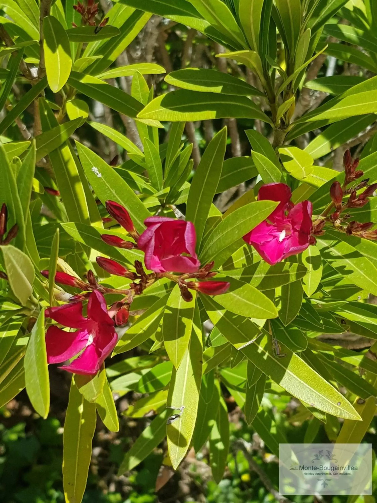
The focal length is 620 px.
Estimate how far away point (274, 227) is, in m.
0.417
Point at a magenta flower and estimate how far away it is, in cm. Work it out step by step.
Pixel: (83, 337)
Edge pixels: (67, 370), (98, 292)
Apparent size = √((98 − 67)² + (370 − 292)²) = 84 px
Real size ≈ 5.1 cm
Depth = focal length × real size ÷ apparent size = 620 × 5.1 ÷ 84 = 37.6 cm
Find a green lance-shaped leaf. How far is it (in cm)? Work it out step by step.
Pixel: (185, 396)
Edge pixels: (174, 468), (197, 307)
Apparent size = √((197 − 174)² + (468 − 307)²) = 163 px
Real size ≈ 11.7 cm
Depth = focal length × real size ÷ apparent size = 620 × 11.7 ÷ 163 = 44.5 cm
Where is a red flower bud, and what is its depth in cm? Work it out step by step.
Pixel: (66, 279)
Edge pixels: (40, 271), (85, 285)
Apparent size = √((85 − 40)² + (285 − 271)²) = 47 px
Real size ≈ 2.9 cm
Depth = focal length × real size ÷ apparent size = 620 × 2.9 ÷ 47 = 38.3 cm
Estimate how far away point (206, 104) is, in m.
0.450
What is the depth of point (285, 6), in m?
0.433
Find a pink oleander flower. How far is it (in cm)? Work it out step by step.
Pixel: (281, 226)
Edge pixels: (273, 264), (288, 187)
Apparent size = √((288 − 273)² + (264 − 187)²) = 78 px
Real size ≈ 5.2 cm
Depth = focal length × real size ÷ apparent size = 620 × 5.2 ÷ 78 = 41.3 cm
